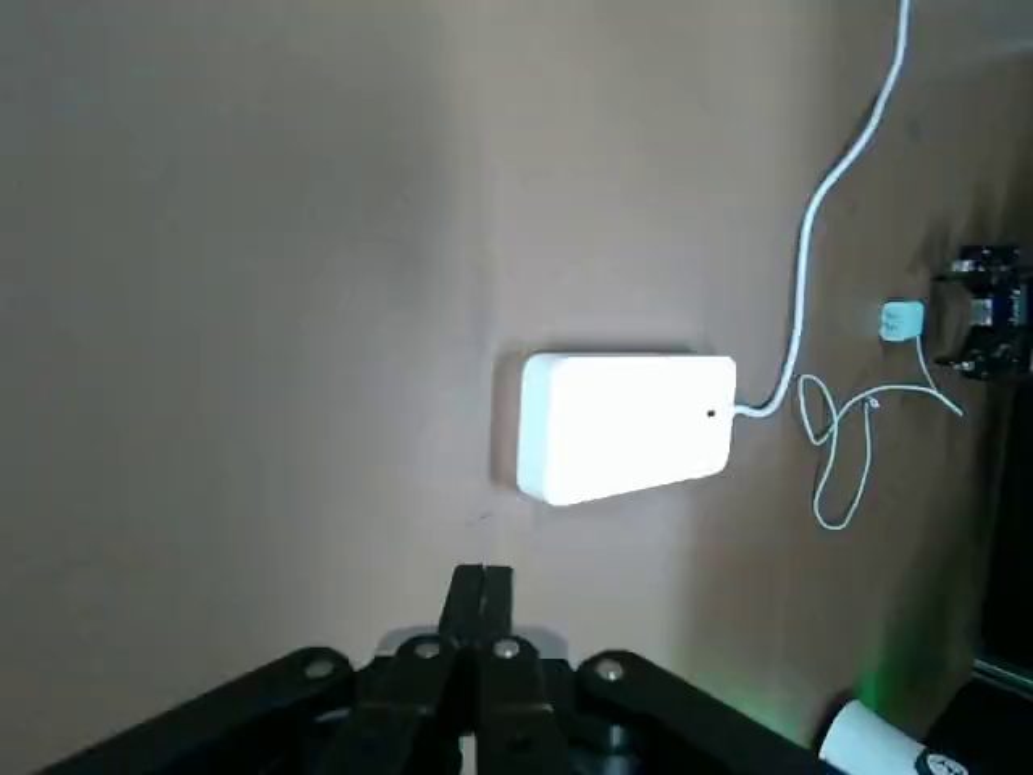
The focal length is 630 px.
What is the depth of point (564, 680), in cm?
10.9
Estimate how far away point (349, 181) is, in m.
0.28
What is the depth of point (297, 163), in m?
0.27
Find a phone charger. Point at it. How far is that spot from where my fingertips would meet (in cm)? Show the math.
Where the fingertips would meet: pixel (486, 599), depth ≈ 15.6 cm
Phone charger: pixel (615, 423), depth ≈ 38.3 cm
Ahead = object depth − fingertip depth = 38.3 − 15.6 = 22.7 cm
Right of the fingertips ≈ 6.7 cm
Down from the fingertips ≈ -3.4 cm
Distance = √(ahead² + right² + down²) = √(22.7² + 6.7² + (-3.4)²) = 23.9 cm
